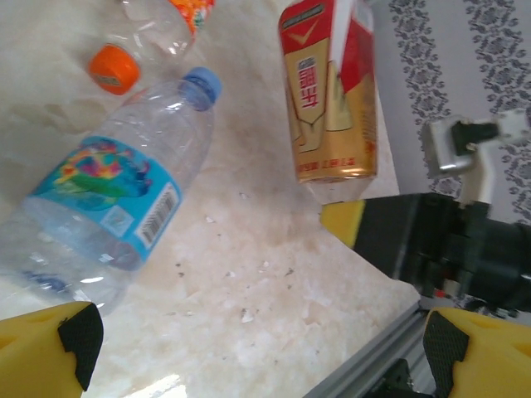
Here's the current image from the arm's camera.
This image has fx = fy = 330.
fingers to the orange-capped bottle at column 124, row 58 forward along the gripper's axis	17.4 cm.
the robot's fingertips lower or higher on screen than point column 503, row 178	Lower.
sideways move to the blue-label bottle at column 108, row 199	Left: 7.7 cm.
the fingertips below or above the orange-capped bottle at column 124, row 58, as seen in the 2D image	Below.
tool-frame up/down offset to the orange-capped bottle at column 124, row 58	Up: 6.3 cm.
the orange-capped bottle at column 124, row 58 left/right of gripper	Left.
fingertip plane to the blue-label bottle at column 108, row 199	7.7 cm.
